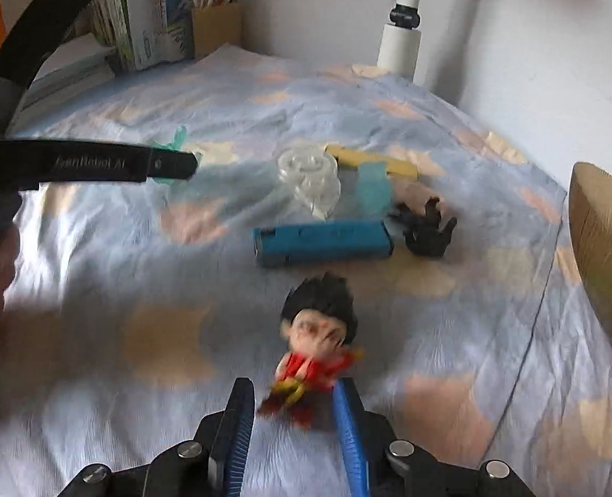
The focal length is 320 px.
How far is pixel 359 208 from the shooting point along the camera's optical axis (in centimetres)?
22.2

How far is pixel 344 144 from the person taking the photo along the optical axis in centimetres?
29.3

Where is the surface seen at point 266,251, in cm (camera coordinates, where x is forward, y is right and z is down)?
(17.4, -2.2, 0.1)

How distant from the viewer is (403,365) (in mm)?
144

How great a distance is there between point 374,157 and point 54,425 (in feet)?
0.936

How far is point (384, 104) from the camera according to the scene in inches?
13.29

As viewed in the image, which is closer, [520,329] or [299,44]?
[520,329]

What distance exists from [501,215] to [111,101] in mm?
519

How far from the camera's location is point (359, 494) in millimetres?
60

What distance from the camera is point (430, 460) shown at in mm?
63

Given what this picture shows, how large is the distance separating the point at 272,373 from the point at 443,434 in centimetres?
8.6

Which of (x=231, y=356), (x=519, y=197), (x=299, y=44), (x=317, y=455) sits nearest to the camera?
(x=317, y=455)

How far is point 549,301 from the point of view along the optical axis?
0.602ft

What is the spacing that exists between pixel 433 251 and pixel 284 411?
13.1 cm

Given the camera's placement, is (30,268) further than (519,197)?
No

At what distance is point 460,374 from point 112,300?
0.192 metres

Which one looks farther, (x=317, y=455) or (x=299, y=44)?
(x=299, y=44)

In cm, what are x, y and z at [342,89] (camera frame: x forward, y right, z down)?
(36.0, 4.6, -19.7)

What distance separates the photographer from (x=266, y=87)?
392 mm

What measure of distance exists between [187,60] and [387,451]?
70.6 cm

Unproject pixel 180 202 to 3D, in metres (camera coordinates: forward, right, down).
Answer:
(0.217, -0.088, -0.035)

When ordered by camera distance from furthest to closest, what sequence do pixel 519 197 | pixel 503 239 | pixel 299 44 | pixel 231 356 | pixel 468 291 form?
pixel 299 44
pixel 519 197
pixel 503 239
pixel 468 291
pixel 231 356

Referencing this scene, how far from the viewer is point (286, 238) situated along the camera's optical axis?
182 mm
